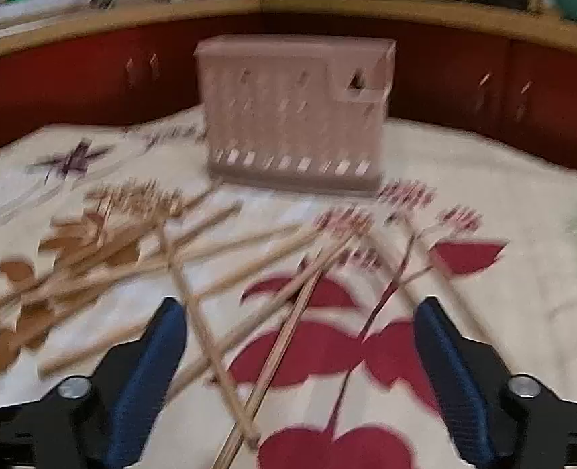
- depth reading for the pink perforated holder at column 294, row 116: 37 centimeters.
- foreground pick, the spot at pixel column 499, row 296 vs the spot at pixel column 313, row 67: The spot at pixel column 499, row 296.
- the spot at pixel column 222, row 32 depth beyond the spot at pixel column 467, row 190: 60 centimeters.
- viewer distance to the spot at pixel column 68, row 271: 31 centimeters.
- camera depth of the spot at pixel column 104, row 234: 36 centimeters.
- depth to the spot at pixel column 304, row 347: 25 centimeters.
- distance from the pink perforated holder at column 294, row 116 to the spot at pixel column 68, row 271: 25 centimeters.
